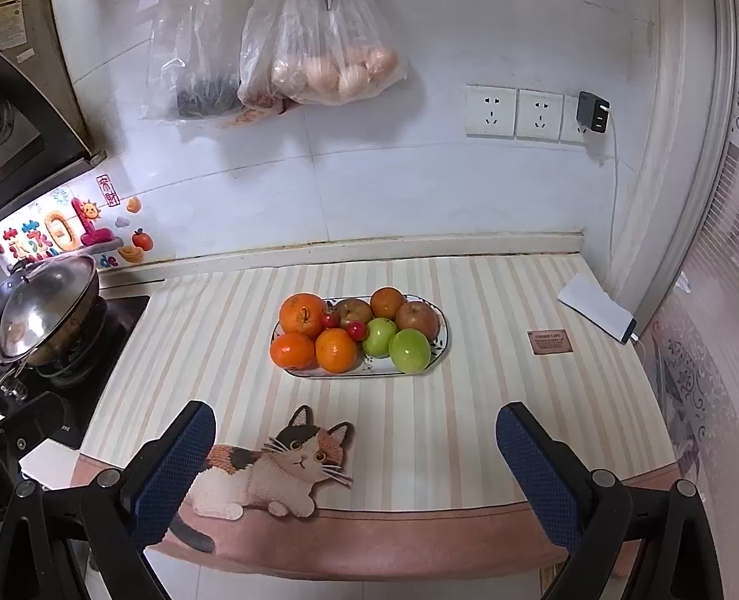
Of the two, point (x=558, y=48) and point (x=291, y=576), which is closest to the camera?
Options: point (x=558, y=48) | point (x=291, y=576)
point (x=291, y=576)

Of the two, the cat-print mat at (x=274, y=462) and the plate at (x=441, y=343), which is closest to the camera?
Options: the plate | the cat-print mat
the cat-print mat

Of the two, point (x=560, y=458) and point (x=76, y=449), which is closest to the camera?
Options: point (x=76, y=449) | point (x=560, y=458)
point (x=560, y=458)

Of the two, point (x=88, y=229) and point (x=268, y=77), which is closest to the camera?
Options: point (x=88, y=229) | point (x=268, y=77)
point (x=268, y=77)

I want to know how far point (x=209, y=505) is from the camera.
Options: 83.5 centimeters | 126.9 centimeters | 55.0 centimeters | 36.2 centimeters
36.2 centimeters

